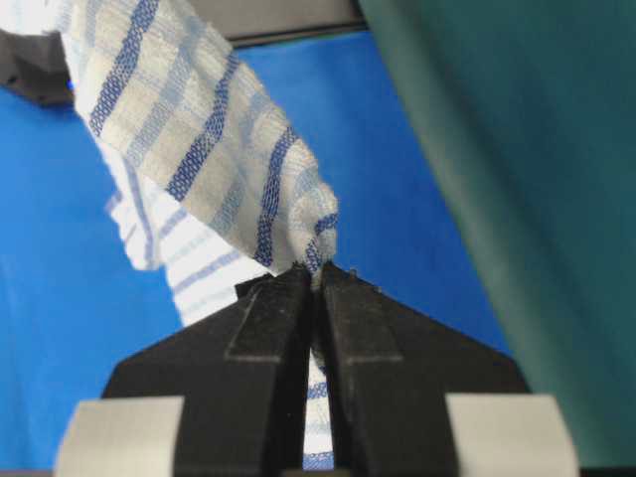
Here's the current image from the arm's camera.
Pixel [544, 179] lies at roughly 55.9 cm from the camera.
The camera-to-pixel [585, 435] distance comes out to 56.4 cm.
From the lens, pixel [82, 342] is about 54.8 cm away.
